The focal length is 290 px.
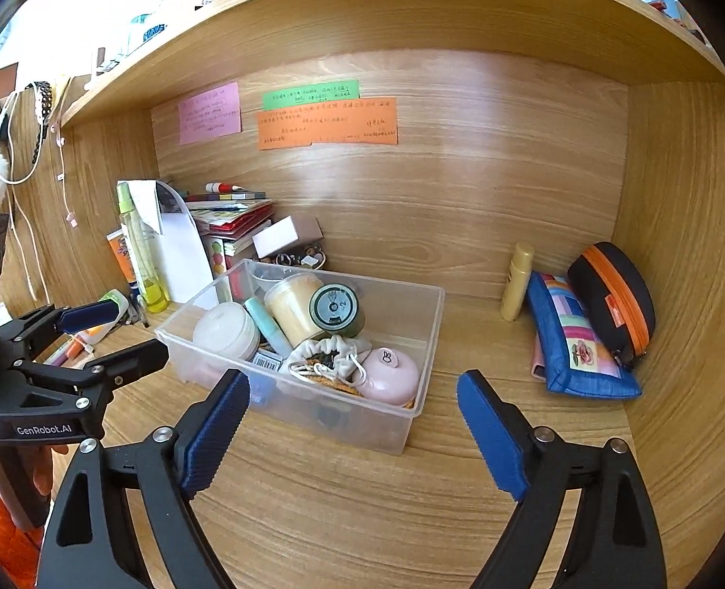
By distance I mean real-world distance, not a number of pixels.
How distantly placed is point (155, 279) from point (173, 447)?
0.433m

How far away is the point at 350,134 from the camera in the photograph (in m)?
0.344

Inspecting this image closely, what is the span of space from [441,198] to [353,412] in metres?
0.286

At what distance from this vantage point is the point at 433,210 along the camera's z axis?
1.211 feet

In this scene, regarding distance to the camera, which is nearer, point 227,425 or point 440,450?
point 227,425

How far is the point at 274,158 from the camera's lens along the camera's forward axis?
0.388 m

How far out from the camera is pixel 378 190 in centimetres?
37.6

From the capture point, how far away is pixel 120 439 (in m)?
0.198

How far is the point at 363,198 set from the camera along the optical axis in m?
0.387

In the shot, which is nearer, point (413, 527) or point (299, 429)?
point (413, 527)

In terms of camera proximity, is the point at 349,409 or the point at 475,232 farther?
the point at 475,232

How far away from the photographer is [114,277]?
15.21 inches

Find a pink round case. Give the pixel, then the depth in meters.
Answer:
(389, 375), 0.242 meters

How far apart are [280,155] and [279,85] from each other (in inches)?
4.26

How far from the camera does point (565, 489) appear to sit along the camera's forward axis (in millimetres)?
46

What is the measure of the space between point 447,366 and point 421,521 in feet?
0.558

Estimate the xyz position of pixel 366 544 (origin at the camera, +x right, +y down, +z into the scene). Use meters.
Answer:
(0.005, 0.175, 0.150)

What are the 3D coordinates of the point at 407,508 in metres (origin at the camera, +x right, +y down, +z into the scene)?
(0.035, 0.160, 0.174)
